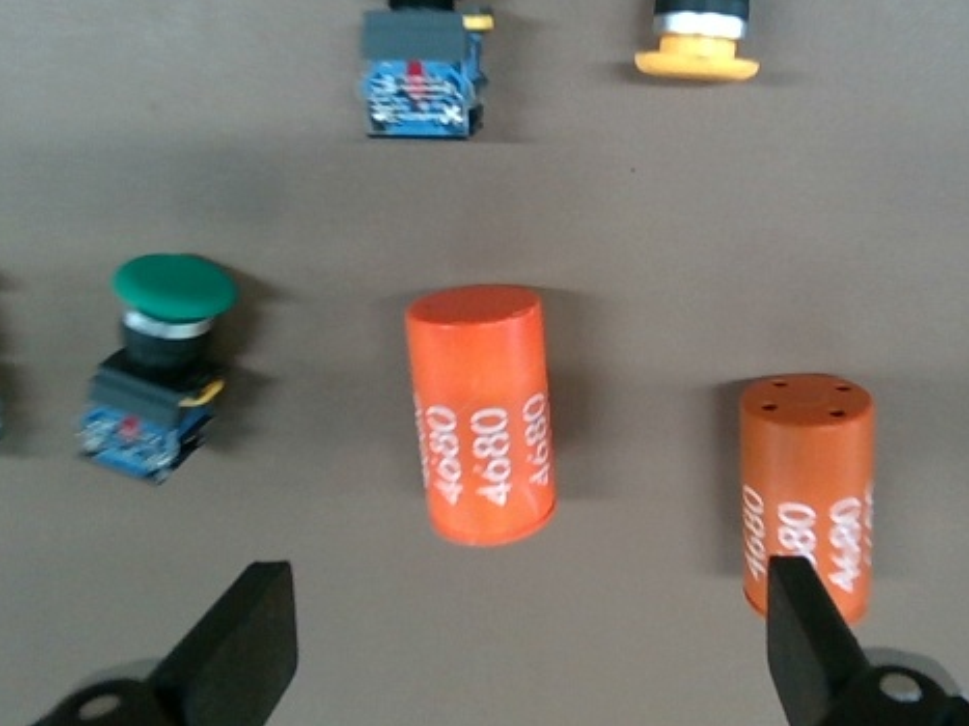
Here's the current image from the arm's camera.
Q1. For a person standing where the camera is and facing the same way, which hand, left or right, is farther from the green-capped button near (167, 285)? Return JSON.
A1. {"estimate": "right"}

Q2. If the image is given a quarter turn counterclockwise, would the green-capped button near (167, 285) end up above or below the orange cylinder near (476, 337)? Return JSON.
A2. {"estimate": "below"}

